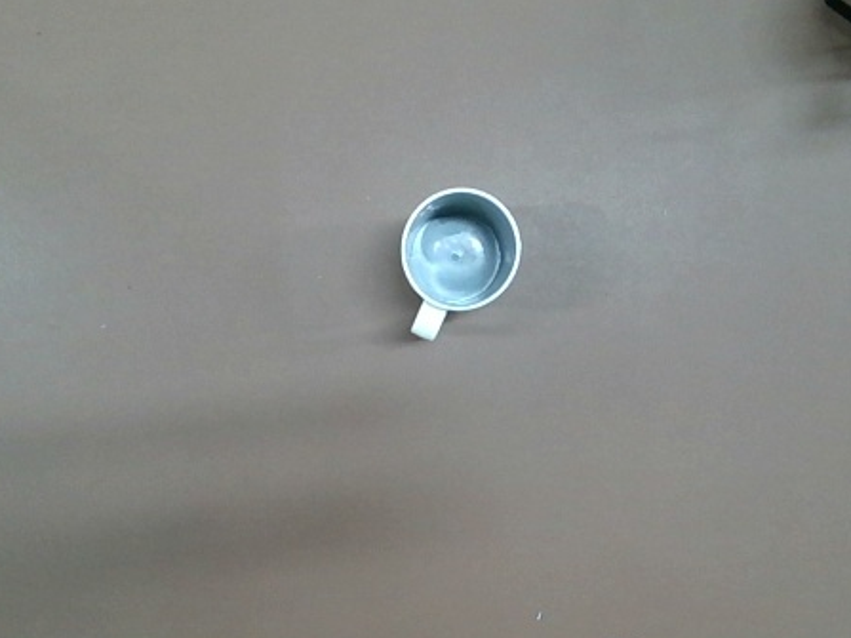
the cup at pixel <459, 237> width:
8.9 cm.
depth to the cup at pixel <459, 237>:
58.6 cm.
